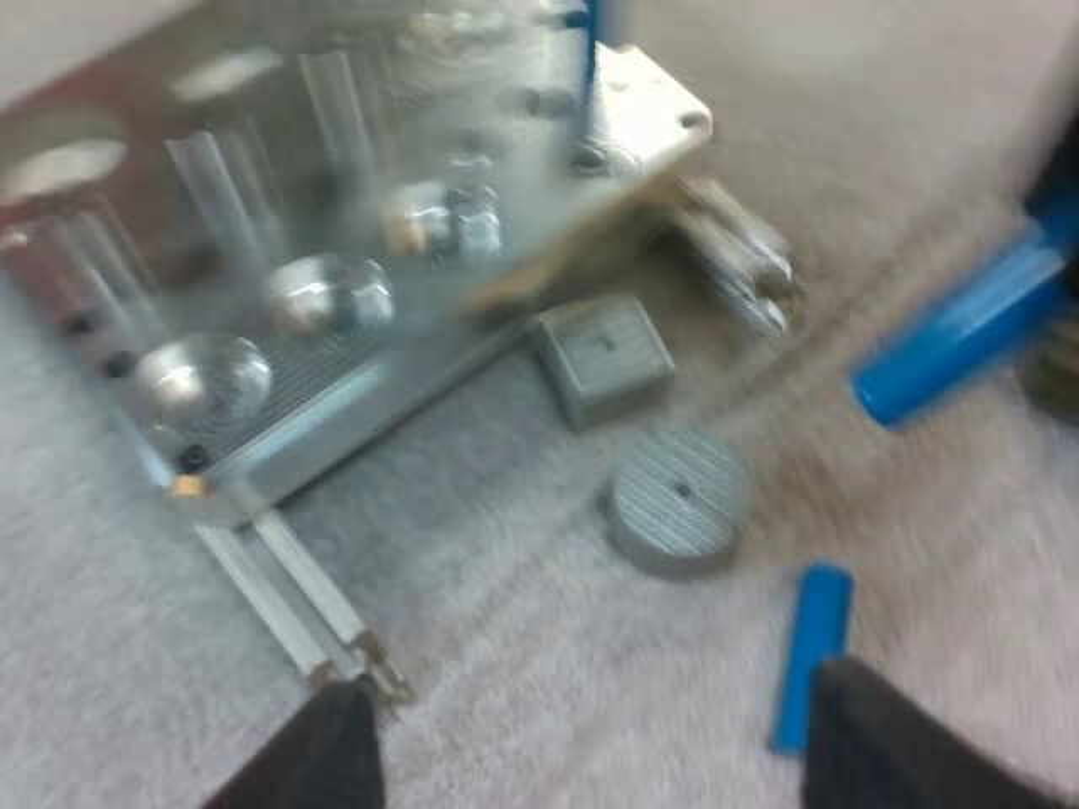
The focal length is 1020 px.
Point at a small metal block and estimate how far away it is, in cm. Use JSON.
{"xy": [604, 354], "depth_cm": 38.1}
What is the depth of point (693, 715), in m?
0.351
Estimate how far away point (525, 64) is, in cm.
40.6
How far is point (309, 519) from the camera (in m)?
0.382
